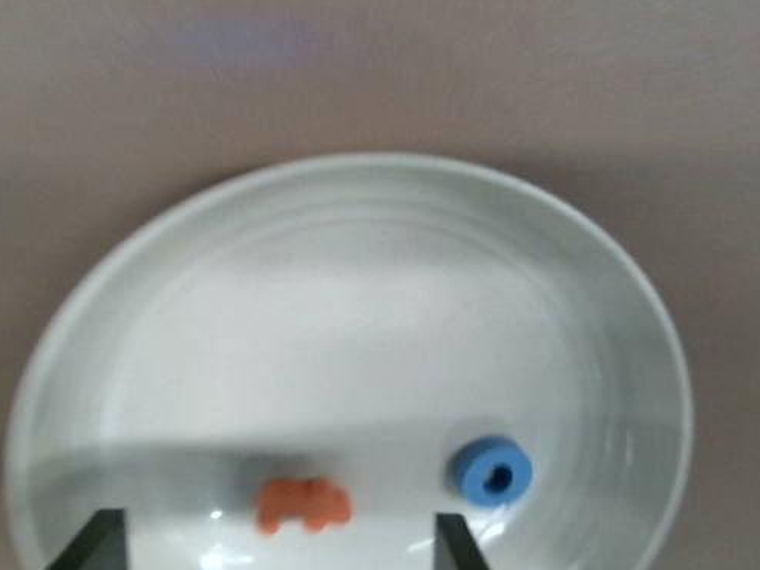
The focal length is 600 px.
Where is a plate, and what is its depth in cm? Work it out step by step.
Position in the image: (342, 317)
Opposite edges: (13, 417), (690, 417)
Size in the image = 690 − 13 = 677 px
Actual size ≈ 19.4 cm
Distance from the camera = focal length × actual size ÷ size in the image = 600 × 19.4 ÷ 677 = 17.2 cm
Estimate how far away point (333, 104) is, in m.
0.162
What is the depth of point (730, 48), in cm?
16.6
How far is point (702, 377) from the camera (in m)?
0.202
